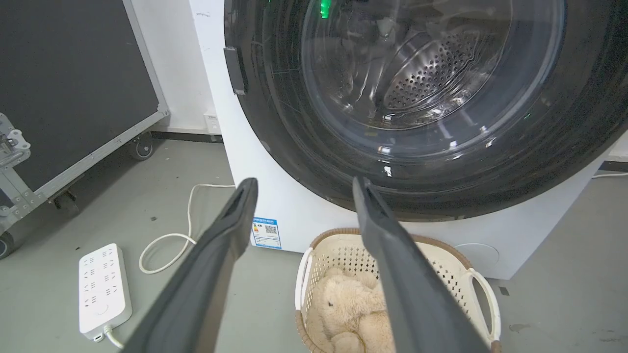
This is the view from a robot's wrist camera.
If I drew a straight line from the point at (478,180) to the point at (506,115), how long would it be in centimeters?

9.6

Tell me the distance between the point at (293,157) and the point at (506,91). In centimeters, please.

31.6

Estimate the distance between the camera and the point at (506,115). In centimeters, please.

32.1

